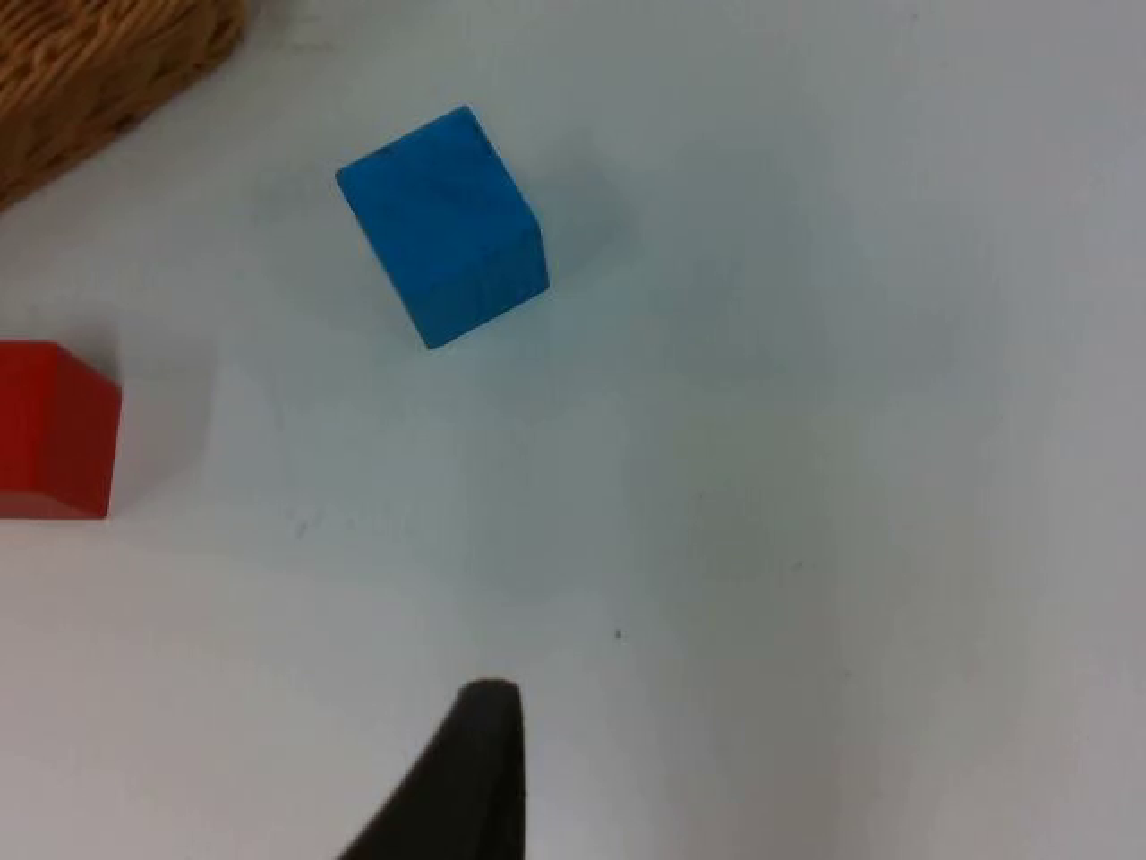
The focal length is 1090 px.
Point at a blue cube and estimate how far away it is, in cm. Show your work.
Position in the image: (441, 223)
Opposite edges: (402, 137), (499, 316)
Size in the image = √((499 - 402)² + (316 - 137)²) = 204 px
Actual size ≈ 6.8 cm
Depth = focal length · actual size / size in the image = 1090 · 6.8 / 204 = 36.3 cm
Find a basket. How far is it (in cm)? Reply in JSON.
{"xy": [97, 72], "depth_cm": 36.4}
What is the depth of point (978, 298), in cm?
38.4
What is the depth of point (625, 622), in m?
0.359
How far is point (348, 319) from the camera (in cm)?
39.3
